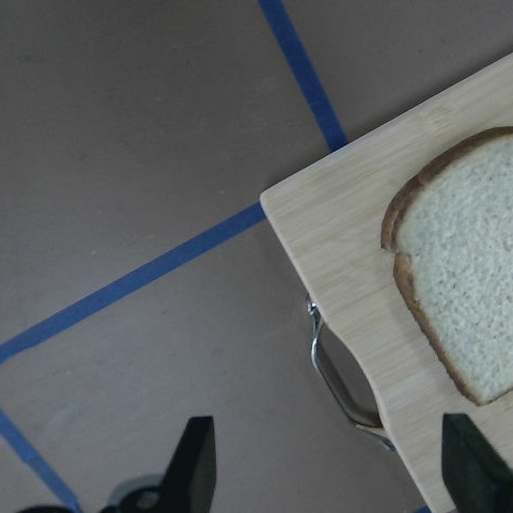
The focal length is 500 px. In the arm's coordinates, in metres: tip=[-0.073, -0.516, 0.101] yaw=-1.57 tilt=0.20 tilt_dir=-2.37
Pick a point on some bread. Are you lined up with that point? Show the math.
Bread: at (509, 280)
Where the gripper would land: (279, 306)
Offset right in the image ≈ 0.117 m
Offset up in the image ≈ 0.016 m
Image right, in the arm's axes = (cos(yaw), sin(yaw)) = (cos(-1.57), sin(-1.57)) = (0.001, -1.000)
Image up, in the arm's axes = (-sin(yaw), cos(yaw)) = (1.000, 0.001)
Move = offset right × image right + offset up × image up = 0.117 × (0.001, -1.000) + 0.016 × (1.000, 0.001) = (0.016, -0.117) m
New position = tip + move = (-0.073, -0.516) + (0.016, -0.117) = (-0.057, -0.633) m
Length of the move = √(0.016² + (-0.117)²) = 0.118 m
Lined up (within 0.02 m)? 0.118 ≥ 0.02, so no
